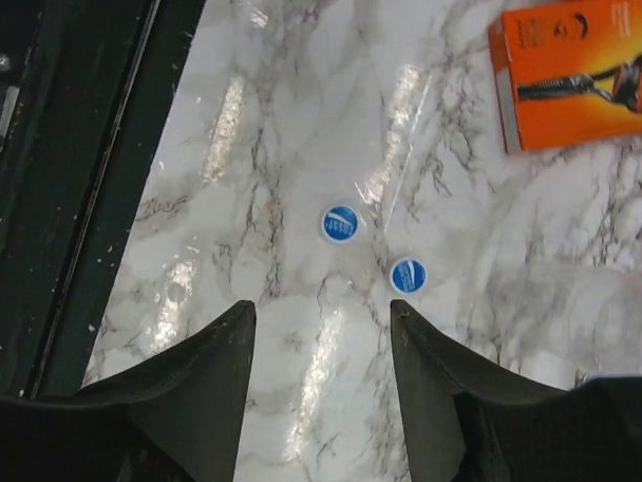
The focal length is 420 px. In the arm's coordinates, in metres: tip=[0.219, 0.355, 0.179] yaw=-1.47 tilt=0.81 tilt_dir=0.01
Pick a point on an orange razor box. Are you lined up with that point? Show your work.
Orange razor box: pixel (584, 69)
Where the gripper would land if lowered straight down: (308, 268)
Offset right in the image ≈ 0.200 m
Offset up in the image ≈ 0.144 m
Image right, in the arm's axes = (cos(yaw), sin(yaw)) = (cos(-1.47), sin(-1.47)) = (0.101, -0.995)
Image up, in the arm's axes = (-sin(yaw), cos(yaw)) = (0.995, 0.101)
Move = offset right × image right + offset up × image up = 0.200 × (0.101, -0.995) + 0.144 × (0.995, 0.101) = (0.163, -0.184) m
Goal = tip + move = (0.219, 0.355) + (0.163, -0.184) = (0.382, 0.171) m
Length of the move = √(0.163² + (-0.184)²) = 0.246 m
Lined up (within 0.02 m)? 0.246 ≥ 0.02, so no
